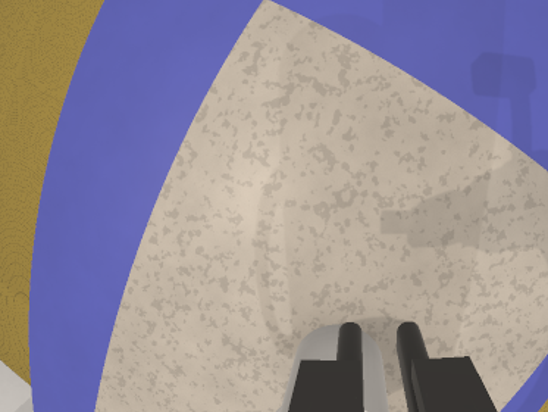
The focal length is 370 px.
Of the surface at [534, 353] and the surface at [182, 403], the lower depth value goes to the surface at [534, 353].
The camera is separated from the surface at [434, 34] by 25.1 centimeters.
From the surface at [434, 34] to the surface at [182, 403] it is 42.6 centimeters.
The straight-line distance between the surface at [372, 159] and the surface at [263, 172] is 8.6 centimeters.
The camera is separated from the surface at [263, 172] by 29.6 centimeters.
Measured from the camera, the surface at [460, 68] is 25.0 centimeters away.
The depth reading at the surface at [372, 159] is 27.6 centimeters.
